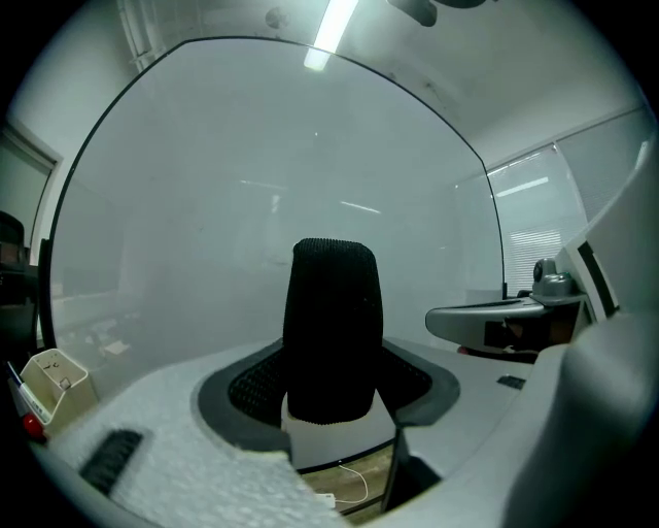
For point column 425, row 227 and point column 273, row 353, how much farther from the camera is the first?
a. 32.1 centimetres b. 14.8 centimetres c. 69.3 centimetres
b
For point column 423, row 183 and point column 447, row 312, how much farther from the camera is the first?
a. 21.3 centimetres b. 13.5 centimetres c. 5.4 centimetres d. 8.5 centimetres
b
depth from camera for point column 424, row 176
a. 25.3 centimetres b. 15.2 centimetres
a
